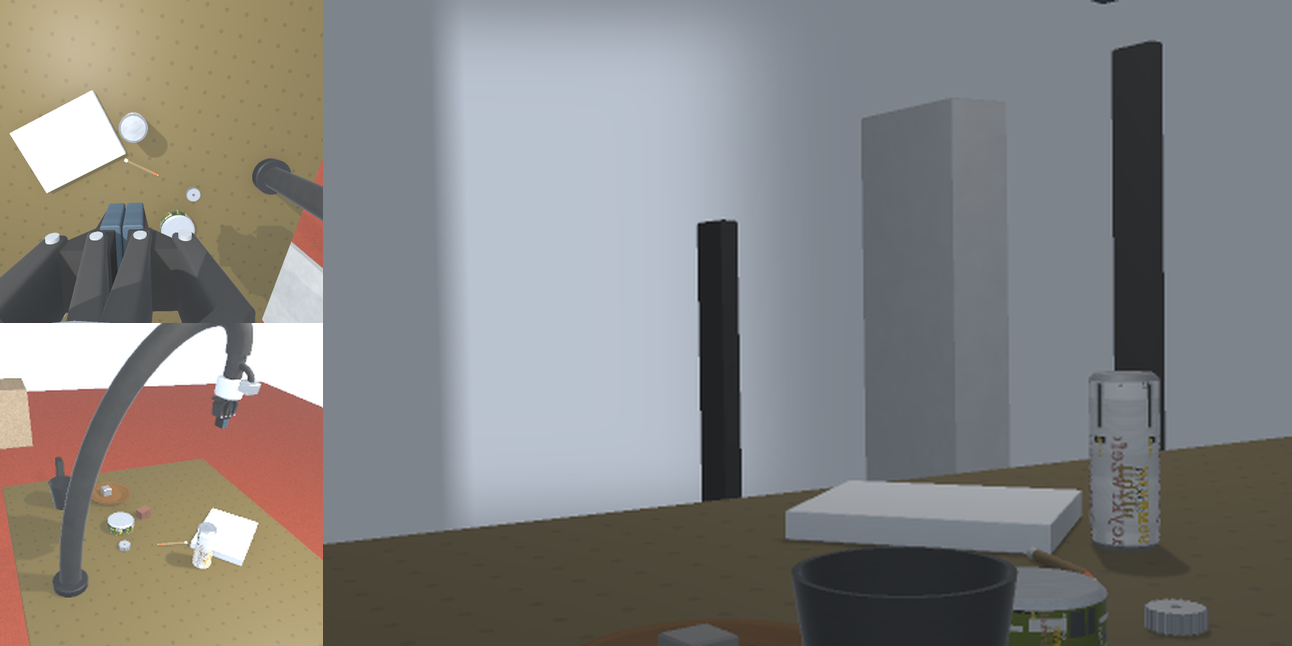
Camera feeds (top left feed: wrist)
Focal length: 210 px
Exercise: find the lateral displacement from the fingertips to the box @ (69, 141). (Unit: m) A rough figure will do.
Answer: left by 0.16
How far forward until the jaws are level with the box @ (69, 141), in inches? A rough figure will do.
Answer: 15
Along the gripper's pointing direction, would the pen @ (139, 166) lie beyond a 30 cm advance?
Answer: Yes.
